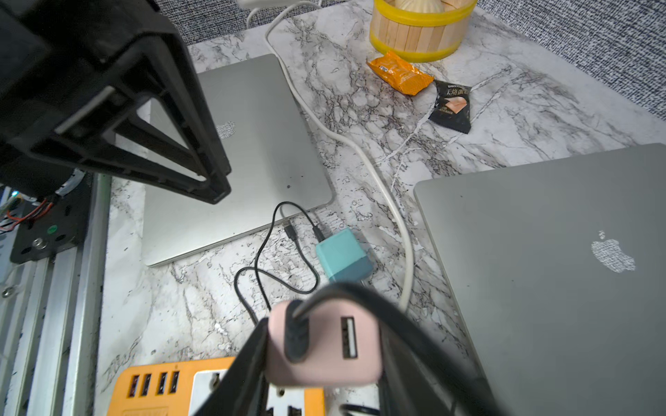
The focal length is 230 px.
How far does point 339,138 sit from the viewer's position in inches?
12.83

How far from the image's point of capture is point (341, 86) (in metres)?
0.387

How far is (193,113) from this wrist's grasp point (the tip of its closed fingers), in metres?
0.112

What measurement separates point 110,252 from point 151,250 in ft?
0.185

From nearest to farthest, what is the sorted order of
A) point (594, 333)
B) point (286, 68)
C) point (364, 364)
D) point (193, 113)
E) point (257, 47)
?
point (364, 364)
point (193, 113)
point (594, 333)
point (286, 68)
point (257, 47)

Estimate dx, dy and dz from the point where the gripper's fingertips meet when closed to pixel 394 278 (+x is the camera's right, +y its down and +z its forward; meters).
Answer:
(0.069, 0.022, 0.140)

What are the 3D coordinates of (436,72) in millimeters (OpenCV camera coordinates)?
(184, -199, 385)

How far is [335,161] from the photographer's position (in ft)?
1.022

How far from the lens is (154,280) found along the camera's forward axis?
0.805 ft

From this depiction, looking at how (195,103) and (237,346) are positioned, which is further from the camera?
(237,346)

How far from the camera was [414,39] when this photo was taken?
0.375 metres

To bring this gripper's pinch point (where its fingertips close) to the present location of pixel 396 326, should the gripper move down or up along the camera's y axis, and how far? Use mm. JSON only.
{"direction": "up", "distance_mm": 23}

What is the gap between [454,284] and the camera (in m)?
0.218

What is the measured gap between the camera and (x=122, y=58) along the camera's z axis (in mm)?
88

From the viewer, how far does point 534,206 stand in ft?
0.817

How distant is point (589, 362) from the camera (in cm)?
18.6

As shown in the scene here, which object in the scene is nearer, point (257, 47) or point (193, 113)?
point (193, 113)

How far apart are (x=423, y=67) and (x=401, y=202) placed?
0.257m

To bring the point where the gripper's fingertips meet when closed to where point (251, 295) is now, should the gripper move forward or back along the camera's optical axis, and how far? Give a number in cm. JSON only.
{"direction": "forward", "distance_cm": 13.9}

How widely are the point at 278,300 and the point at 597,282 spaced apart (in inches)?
11.62

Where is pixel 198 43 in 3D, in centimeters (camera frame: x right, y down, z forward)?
(-26.0, -30.4, 47.8)

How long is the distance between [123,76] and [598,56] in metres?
0.603

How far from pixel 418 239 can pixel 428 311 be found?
0.223ft

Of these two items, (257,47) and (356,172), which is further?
(257,47)

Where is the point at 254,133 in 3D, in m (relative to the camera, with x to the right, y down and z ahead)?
(-0.099, -0.090, 0.330)

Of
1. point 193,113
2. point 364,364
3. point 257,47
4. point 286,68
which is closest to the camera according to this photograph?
point 364,364

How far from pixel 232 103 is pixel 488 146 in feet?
1.219
